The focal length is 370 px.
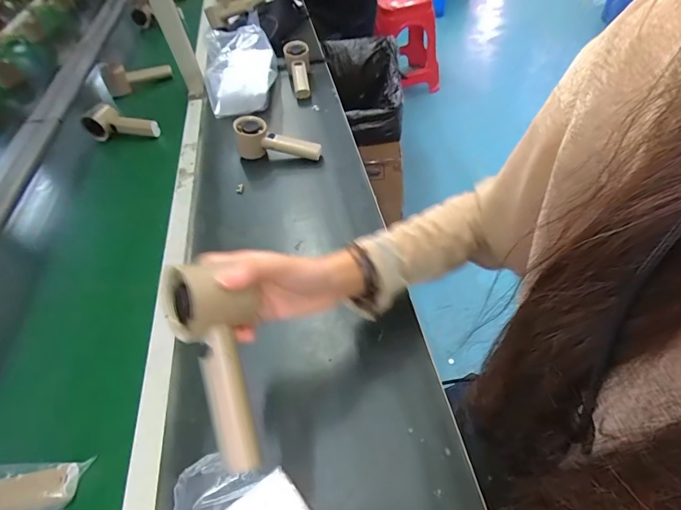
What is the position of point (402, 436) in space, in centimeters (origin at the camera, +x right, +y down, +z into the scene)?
(6.5, 18.9, 38.9)

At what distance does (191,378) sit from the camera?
16.04 inches

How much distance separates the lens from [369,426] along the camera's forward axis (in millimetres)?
401

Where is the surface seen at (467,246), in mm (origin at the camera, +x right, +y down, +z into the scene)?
(147, -10, 431)

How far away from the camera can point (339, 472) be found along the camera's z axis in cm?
38.1

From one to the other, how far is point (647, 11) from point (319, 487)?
17.46 inches

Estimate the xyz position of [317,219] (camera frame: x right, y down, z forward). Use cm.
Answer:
(-3.7, -5.7, 59.7)

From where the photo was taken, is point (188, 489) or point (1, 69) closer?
point (188, 489)

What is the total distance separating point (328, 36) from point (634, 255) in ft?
4.277

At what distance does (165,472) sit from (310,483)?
144 millimetres

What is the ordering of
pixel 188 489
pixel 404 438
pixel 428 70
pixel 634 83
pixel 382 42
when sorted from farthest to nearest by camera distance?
pixel 428 70
pixel 382 42
pixel 404 438
pixel 188 489
pixel 634 83

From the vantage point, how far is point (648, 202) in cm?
17.1

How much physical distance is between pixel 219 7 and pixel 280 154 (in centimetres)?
61.4

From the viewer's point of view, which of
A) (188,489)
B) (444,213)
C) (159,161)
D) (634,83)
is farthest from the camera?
(159,161)

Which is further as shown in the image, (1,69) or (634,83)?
(1,69)

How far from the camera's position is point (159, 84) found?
92.2 cm

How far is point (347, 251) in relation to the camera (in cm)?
36.5

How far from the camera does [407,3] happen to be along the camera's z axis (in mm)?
1865

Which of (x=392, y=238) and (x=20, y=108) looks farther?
(x=20, y=108)

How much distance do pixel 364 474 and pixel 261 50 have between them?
868 mm

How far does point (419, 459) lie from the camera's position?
1.231 feet

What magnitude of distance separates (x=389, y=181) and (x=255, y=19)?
58.1 centimetres

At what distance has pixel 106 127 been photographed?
749mm
